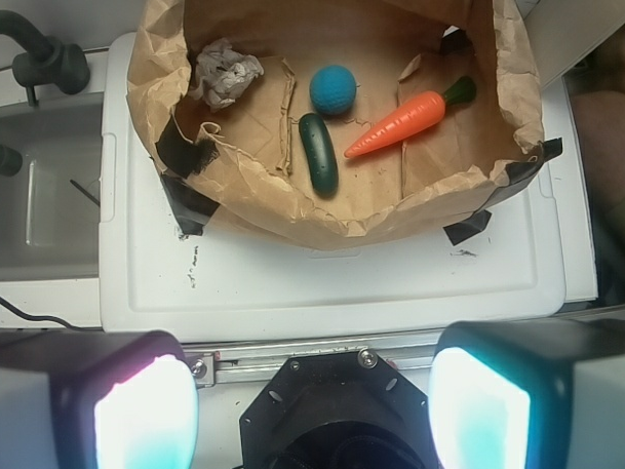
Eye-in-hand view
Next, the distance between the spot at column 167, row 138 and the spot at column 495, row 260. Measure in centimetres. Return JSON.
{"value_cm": 28.7}
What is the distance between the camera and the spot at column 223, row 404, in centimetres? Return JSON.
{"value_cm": 30.6}
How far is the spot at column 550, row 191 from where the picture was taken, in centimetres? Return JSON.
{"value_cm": 31.5}
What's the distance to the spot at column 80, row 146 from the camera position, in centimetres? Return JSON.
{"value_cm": 40.2}
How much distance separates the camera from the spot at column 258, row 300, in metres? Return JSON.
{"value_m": 0.300}
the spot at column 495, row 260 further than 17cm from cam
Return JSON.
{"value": true}
